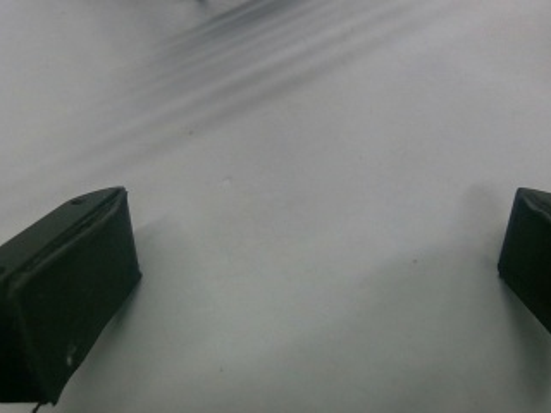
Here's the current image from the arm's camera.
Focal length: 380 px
- Tell me if the white mat seen at <317, 129> is nearer to the camera than 74 mm.
- no
- Who's closer to the camera, the surface at <95, 307> or the surface at <252, 155>?
- the surface at <95, 307>
- Quick check: how far is the surface at <252, 155> from the white mat seen at <317, 129>?
- 22 mm
- What's the spatial distance between the surface at <260, 319> and the surface at <255, 229>?
- 24 mm
- How far does the surface at <260, 319> lie from the point of view of this shot?
- 94 mm
- What depth would a depth sensor at the camera report for the surface at <255, 229>?
- 103 mm
